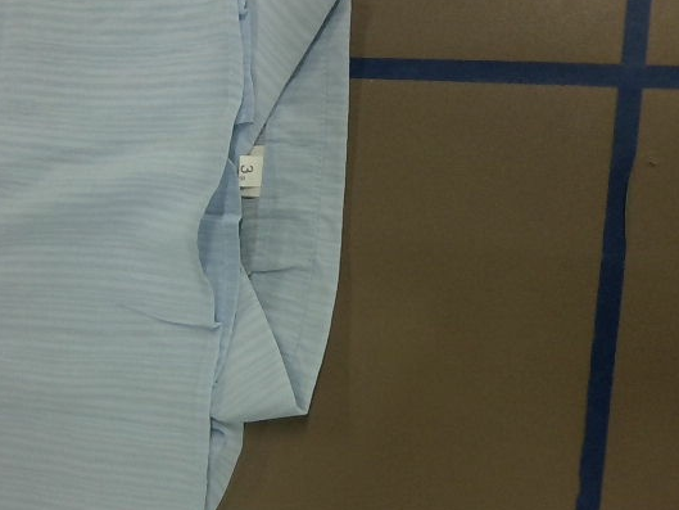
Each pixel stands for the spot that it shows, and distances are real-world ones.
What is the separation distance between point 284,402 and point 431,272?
0.295 feet

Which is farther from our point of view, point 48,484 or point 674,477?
point 48,484

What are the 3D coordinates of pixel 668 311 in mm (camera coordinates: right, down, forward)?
(138, 24, 248)

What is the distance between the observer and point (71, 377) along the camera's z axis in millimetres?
307

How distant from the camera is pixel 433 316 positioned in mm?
269

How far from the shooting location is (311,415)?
28.0 cm

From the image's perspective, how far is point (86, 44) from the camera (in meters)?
0.31

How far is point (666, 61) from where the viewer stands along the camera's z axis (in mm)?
251

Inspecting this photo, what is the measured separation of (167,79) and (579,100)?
7.75 inches

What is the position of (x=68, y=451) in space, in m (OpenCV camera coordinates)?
(-0.139, 0.101, 0.307)

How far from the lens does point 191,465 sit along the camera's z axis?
29.1 cm

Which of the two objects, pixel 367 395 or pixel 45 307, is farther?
pixel 45 307

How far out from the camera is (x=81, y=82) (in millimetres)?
309

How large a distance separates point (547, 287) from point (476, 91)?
0.304ft

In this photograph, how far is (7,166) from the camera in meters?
0.32

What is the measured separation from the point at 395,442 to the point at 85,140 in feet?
0.71

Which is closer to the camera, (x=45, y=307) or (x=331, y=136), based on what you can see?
(x=331, y=136)

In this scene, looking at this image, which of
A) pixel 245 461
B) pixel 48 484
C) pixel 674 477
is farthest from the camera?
pixel 48 484

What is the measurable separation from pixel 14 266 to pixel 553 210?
0.27m

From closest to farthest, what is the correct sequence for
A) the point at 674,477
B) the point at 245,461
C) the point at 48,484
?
the point at 674,477 → the point at 245,461 → the point at 48,484

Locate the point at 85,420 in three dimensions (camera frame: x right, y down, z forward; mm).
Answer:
(-130, 84, 304)

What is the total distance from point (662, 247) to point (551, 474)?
108 millimetres

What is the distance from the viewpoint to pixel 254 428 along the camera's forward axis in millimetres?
287
